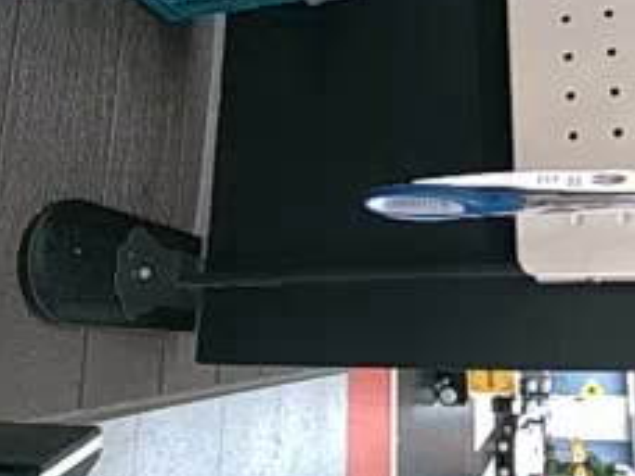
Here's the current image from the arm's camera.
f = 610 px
What's the distance to the surface at (310, 221) from the camera position, in centimetres? A rough figure will do.
49 cm.
What distance is the surface at (572, 193) from the camera at, in centimetres? A rough figure will do.
30 cm.
i need the depth for the surface at (98, 199)
I need it in centimetres. A rough figure will do.
45 cm.
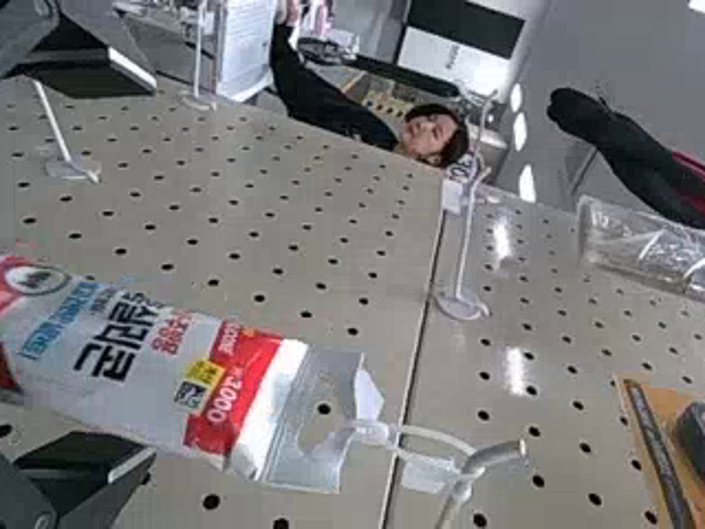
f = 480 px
What's the distance to the surface at (14, 122) from the camera position, in centimetres? A rough figure will do.
38 cm.
What distance is the surface at (256, 49) from the camera at, in centimetres? A rough figure will do.
117 cm.
i need the depth for the surface at (518, 380)
I need it in centimetres. A rough figure will do.
28 cm.
